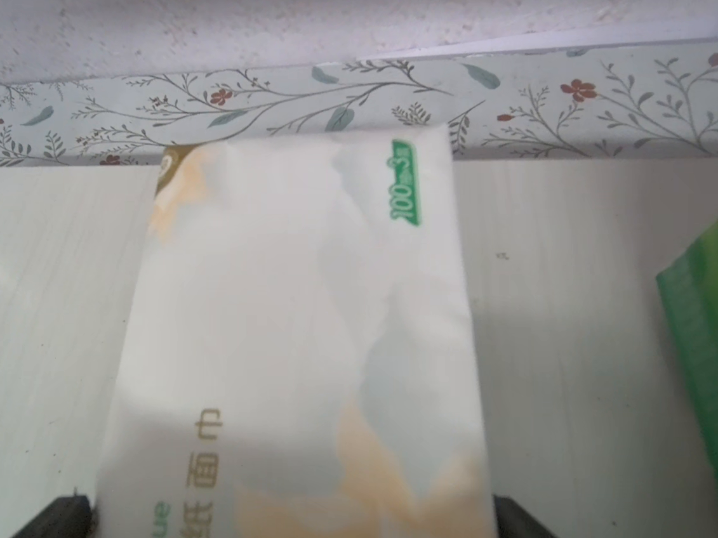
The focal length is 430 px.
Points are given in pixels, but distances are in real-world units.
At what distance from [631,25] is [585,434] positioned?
30.9 cm

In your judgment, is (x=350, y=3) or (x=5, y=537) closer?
(x=5, y=537)

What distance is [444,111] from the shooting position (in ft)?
0.982

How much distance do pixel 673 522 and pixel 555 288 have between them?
7.0cm

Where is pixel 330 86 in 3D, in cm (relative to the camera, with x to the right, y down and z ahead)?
(-2.4, -12.4, 31.7)

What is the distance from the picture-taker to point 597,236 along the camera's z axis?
0.177m

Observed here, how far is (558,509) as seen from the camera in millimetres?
134

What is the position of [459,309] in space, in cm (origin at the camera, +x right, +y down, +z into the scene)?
(2.3, 0.9, 10.7)

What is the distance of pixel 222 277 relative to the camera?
0.346 feet

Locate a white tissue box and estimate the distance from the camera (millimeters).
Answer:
(291, 337), 101 millimeters

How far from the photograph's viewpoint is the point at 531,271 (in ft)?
0.557

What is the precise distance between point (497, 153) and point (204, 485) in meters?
0.251

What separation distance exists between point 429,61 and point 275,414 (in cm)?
28.9

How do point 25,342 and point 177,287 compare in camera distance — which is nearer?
point 177,287

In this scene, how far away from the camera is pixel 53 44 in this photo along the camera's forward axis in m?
0.336

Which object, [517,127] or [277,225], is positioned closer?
[277,225]

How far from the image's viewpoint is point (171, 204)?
114 millimetres

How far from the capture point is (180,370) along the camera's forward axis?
95 millimetres
